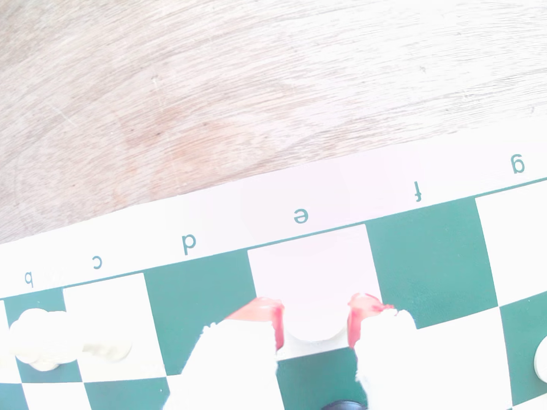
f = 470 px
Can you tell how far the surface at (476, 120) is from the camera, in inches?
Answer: around 5.7 inches
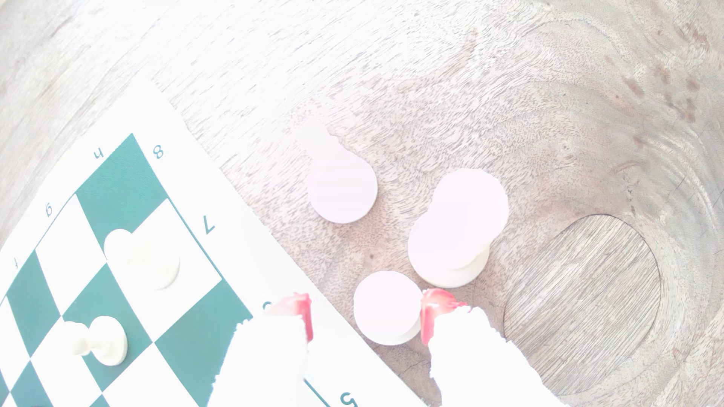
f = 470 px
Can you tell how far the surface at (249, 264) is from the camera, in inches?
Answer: around 5.7 inches
